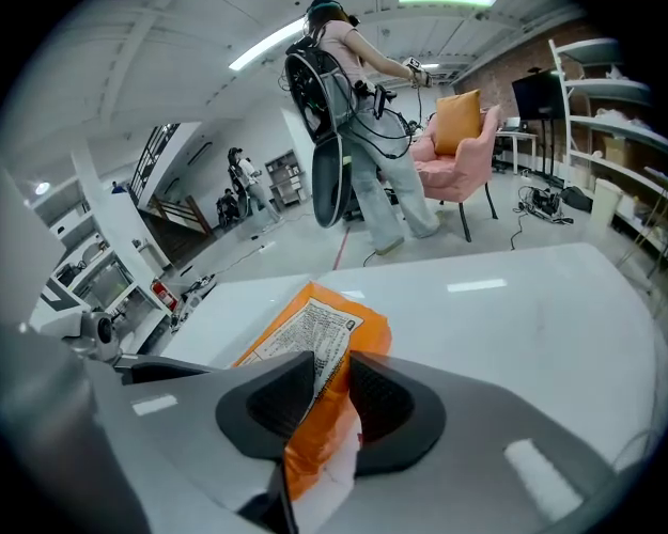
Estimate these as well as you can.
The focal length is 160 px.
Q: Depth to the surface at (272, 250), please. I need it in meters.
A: 1.770 m
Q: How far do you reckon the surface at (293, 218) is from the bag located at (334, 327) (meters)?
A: 2.819 m
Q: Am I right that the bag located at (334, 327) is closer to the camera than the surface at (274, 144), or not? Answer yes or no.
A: Yes
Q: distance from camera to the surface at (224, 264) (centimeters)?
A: 202.8 cm
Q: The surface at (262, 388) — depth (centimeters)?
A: 5.8 cm
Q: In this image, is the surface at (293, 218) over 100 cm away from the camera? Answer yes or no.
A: Yes
